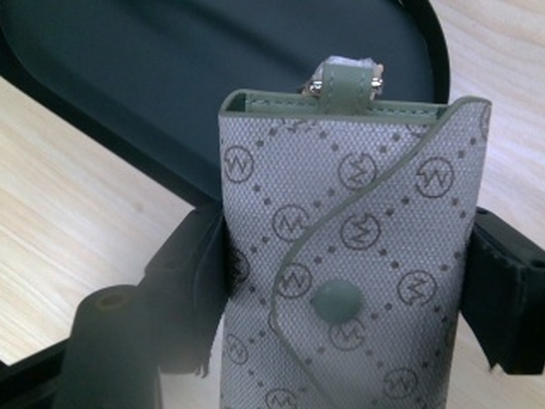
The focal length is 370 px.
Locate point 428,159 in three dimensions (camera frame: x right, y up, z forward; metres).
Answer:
(0.031, 0.009, 0.071)

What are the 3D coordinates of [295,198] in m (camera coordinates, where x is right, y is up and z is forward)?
(0.005, 0.001, 0.078)

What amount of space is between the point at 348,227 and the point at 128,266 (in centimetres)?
20.2

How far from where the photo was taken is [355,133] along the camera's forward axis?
7.4cm

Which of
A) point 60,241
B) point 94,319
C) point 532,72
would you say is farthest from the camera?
point 60,241

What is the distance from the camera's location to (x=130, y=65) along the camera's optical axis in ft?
0.76

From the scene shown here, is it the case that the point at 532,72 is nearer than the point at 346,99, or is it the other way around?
the point at 346,99

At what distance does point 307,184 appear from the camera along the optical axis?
0.08 metres

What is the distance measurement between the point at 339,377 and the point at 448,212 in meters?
0.04

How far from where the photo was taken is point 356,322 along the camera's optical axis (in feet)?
0.27

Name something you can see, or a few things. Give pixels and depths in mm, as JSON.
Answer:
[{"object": "snap button", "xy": [336, 302], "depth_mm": 79}, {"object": "pouch", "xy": [351, 256], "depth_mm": 78}]

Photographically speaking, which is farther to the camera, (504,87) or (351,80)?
(504,87)

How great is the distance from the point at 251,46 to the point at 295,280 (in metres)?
0.17

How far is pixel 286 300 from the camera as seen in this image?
0.271ft

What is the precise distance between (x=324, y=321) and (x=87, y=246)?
0.699 ft

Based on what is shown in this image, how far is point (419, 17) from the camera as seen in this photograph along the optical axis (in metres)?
0.18

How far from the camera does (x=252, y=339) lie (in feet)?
0.29

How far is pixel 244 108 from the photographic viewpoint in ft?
0.29
